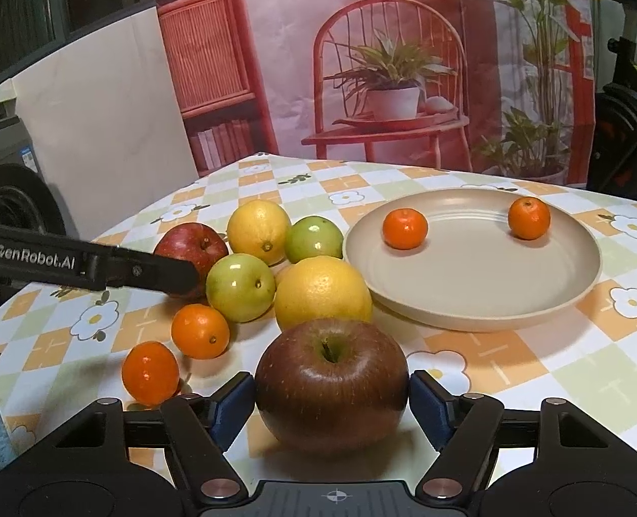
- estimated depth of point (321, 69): 0.842m.
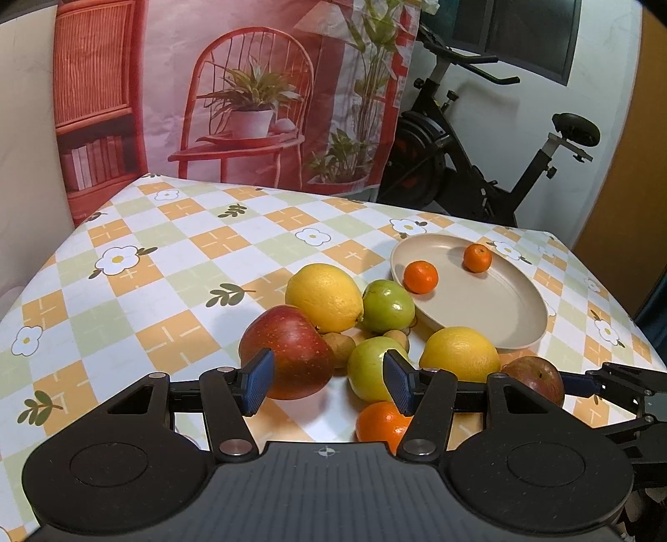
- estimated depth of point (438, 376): 0.101m.
